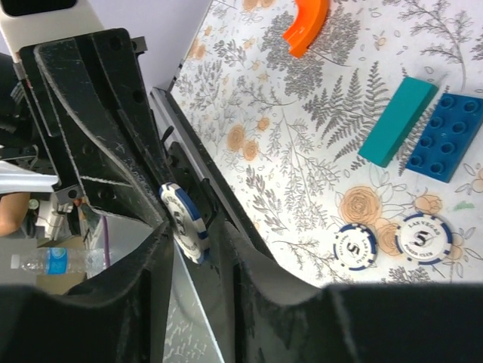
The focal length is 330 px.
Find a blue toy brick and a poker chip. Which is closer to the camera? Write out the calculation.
Blue toy brick: pixel (459, 113), depth ≈ 24.2 cm
Poker chip: pixel (191, 232), depth ≈ 15.1 cm
Compare the depths: 15.1 < 24.2
Closer to the camera: poker chip
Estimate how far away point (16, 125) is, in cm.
26.1
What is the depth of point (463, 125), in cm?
23.5
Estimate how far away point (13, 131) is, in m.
0.274
